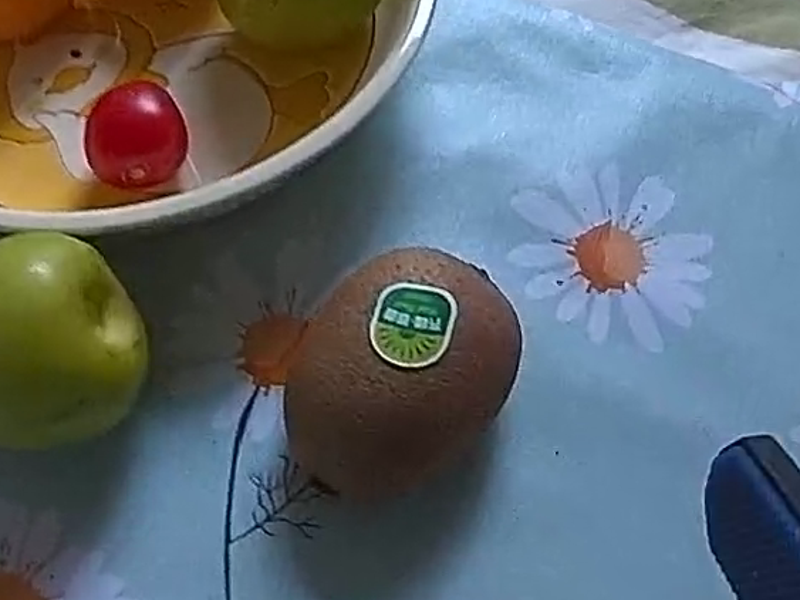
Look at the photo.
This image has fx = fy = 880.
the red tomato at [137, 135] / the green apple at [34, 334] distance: 7.2 cm.
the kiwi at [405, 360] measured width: 4.7 cm.
